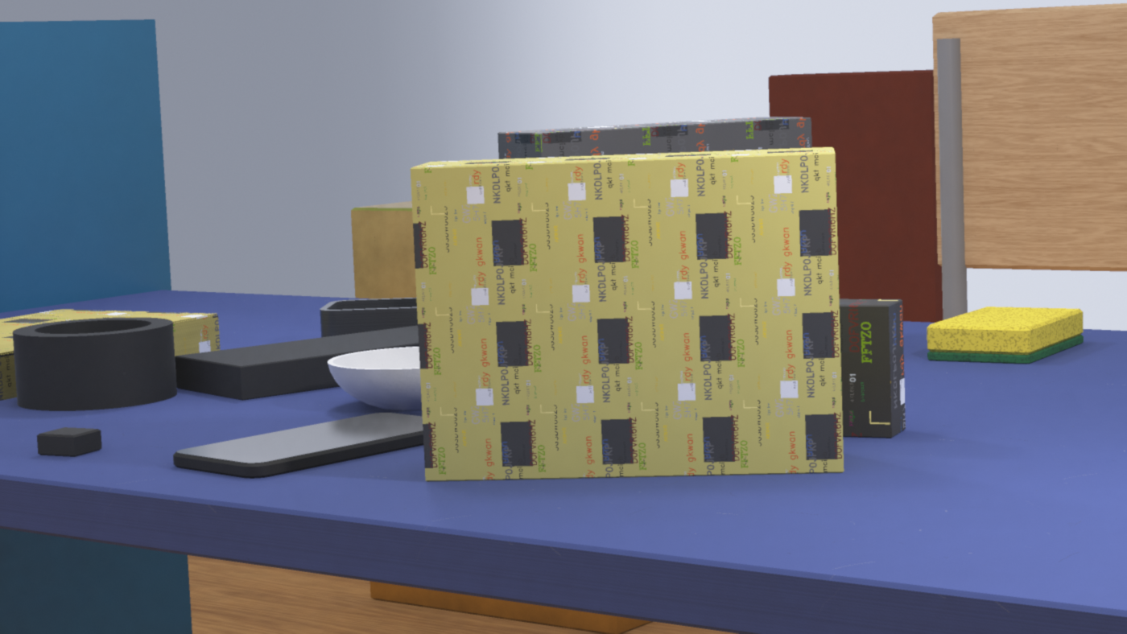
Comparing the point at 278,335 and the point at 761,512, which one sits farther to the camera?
the point at 278,335

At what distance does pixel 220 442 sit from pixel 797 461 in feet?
1.078

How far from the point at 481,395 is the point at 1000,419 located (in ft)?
1.028

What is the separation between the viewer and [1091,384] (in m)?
1.398

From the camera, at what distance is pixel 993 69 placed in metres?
2.563

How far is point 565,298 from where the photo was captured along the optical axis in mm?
1148

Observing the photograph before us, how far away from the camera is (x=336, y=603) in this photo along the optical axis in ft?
11.511

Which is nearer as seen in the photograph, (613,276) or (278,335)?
(613,276)

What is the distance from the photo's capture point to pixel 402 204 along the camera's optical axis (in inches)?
136.86

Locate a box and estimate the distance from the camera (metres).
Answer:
(629, 315), 1.145 metres

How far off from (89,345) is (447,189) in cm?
40.5

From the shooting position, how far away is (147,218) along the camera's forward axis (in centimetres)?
223.7

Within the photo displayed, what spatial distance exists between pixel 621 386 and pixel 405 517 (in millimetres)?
139

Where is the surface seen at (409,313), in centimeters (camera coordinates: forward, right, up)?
(166.7, -11.2, 0.3)

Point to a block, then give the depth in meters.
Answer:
[69, 442], 1.286 meters

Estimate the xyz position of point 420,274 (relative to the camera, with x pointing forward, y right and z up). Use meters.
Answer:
(1.154, -0.072, 0.021)

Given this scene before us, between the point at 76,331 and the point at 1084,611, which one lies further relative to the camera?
the point at 76,331

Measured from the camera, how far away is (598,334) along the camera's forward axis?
1.148m

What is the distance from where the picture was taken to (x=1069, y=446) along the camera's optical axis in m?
1.191
